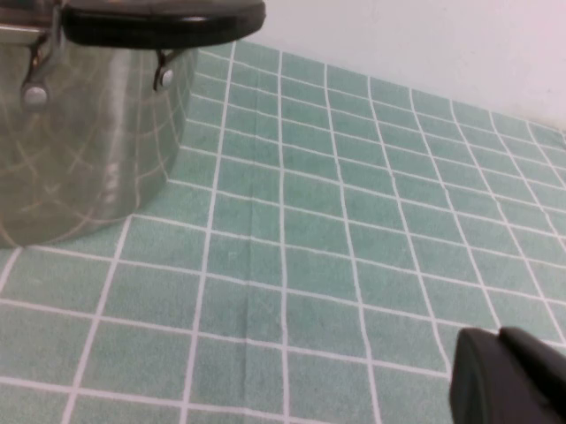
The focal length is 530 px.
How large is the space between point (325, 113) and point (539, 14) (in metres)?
0.25

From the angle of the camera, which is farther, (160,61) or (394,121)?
(394,121)

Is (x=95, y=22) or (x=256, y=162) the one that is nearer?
(x=95, y=22)

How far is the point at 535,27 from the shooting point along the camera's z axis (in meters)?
0.56

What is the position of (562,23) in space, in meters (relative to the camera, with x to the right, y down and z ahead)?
(0.288, -0.205, 0.551)

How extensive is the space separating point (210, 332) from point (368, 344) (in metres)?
0.10

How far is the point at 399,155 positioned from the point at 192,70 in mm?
241

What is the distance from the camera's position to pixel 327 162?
17.24 inches

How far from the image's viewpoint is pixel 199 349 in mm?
278

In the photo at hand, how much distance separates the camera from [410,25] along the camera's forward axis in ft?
1.82

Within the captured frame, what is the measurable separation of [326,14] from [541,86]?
10.12 inches

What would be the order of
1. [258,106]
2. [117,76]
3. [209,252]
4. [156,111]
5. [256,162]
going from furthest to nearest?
[258,106], [256,162], [209,252], [156,111], [117,76]

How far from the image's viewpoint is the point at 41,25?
0.20 m

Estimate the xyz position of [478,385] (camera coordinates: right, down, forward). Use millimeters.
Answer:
(35, 29, 97)

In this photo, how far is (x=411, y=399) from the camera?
0.30 metres

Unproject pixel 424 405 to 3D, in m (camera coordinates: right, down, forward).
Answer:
(0.079, 0.101, 0.300)

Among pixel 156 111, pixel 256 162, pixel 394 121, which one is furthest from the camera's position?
pixel 394 121

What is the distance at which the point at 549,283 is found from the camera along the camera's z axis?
42.0 cm

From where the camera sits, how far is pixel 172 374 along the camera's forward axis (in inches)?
10.36

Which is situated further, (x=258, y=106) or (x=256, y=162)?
(x=258, y=106)

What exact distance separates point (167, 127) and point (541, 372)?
0.25m

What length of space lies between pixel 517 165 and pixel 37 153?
0.46 m

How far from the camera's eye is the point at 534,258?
17.21 inches
